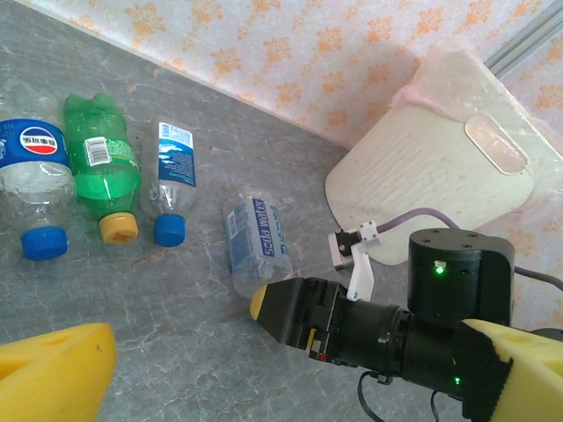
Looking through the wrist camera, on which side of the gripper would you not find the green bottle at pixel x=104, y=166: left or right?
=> right
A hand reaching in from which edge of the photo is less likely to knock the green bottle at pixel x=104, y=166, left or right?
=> right
